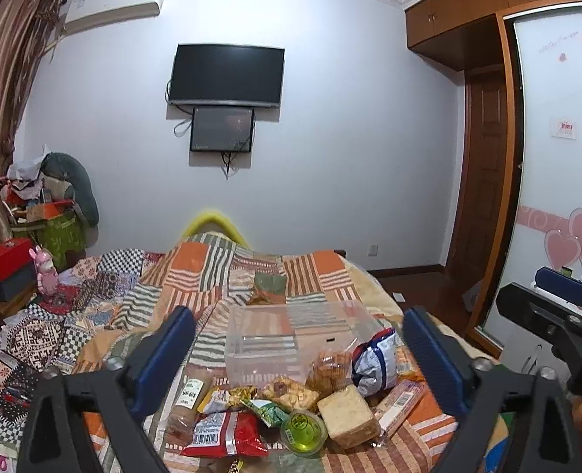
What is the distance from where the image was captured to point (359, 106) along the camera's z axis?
1.77 metres

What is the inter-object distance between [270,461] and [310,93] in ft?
6.32

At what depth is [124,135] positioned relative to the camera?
1.44 meters

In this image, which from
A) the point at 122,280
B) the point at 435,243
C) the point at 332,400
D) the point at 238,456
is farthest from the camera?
the point at 435,243

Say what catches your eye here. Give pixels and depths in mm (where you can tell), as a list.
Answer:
- wrapped bread slice (352, 415): 254 mm
- clear plastic box (274, 342)
- long biscuit pack (399, 402): 282 mm
- green jelly cup (303, 433): 244 mm
- patchwork quilt (257, 266)
- blue-white bag (375, 359): 319 mm

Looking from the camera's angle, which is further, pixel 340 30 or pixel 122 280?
pixel 340 30

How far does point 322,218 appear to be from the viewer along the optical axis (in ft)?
6.42

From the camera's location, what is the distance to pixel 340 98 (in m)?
1.73

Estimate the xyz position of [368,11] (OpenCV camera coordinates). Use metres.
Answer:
(0.616, -1.856, 1.538)

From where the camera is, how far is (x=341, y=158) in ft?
6.10

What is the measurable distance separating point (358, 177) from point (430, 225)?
0.91 metres

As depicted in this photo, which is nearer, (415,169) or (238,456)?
(238,456)

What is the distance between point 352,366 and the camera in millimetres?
327

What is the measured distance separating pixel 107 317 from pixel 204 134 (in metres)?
1.22

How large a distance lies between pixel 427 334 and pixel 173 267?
88.5cm

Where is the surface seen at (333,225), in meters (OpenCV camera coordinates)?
(0.322, -0.084, 1.996)

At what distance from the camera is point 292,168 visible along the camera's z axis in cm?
179.8

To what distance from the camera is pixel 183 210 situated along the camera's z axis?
1.70 m
